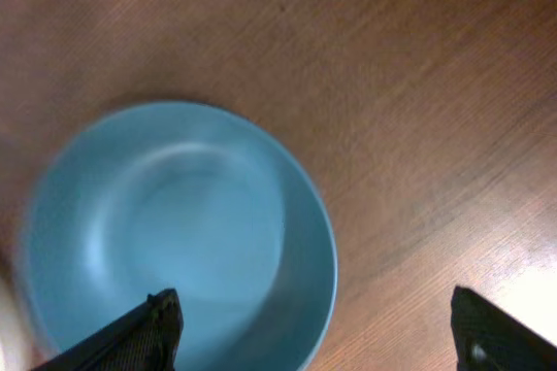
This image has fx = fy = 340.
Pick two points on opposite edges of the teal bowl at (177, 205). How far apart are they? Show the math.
Physical size ≈ 20.7 cm
Opposite edges: (28, 213), (336, 259)
Size in the image = √((336 - 28)² + (259 - 213)²) = 311 px
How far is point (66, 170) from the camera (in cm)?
22.0
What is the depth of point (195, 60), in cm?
24.7
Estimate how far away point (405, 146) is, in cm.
23.7
